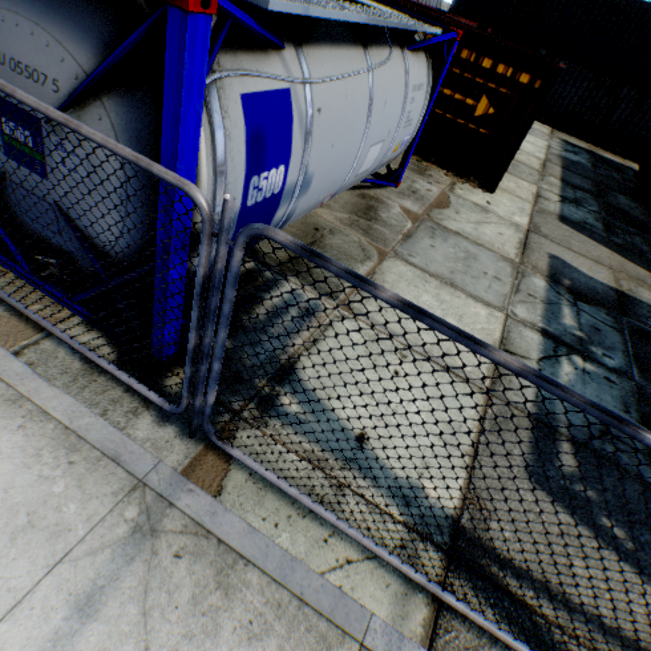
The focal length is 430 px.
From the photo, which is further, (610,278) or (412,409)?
(610,278)

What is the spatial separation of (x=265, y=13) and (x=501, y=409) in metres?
4.65

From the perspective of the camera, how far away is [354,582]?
125 inches

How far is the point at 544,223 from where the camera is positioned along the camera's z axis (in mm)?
9926

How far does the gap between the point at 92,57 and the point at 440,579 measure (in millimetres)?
4443

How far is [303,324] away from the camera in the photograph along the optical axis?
499 cm

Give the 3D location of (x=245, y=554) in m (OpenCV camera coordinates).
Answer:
(-0.55, 1.58, 3.13)

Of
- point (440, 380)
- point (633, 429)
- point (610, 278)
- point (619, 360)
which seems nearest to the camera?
point (633, 429)

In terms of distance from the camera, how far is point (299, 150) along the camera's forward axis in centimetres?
411

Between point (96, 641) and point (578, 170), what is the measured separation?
60.9ft

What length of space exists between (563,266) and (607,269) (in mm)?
1411

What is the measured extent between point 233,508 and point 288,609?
0.76 m

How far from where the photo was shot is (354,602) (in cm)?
310

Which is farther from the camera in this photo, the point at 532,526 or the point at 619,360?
the point at 619,360

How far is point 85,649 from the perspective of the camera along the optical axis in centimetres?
258

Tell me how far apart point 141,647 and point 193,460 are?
1.17 meters

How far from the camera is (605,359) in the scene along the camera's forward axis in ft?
20.5

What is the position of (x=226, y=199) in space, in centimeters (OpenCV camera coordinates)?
(-51, -66, 218)

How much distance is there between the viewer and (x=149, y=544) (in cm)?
302

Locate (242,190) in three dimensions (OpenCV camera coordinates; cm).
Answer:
(-70, -116, 357)

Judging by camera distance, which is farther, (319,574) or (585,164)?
(585,164)

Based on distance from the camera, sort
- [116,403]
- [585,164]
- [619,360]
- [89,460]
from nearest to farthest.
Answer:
[89,460], [116,403], [619,360], [585,164]

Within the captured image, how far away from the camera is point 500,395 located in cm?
505
